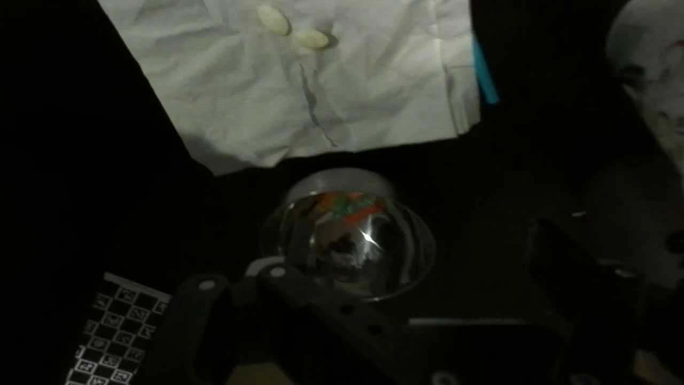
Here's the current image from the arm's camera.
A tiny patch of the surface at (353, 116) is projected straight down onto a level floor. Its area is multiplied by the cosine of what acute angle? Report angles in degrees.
~2 degrees.
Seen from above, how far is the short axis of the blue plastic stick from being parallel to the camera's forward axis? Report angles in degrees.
~60 degrees.
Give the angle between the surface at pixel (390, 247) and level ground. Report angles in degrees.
~52 degrees.
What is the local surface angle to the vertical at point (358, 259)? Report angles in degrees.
~37 degrees.
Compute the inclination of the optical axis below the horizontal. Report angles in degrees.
~48 degrees.
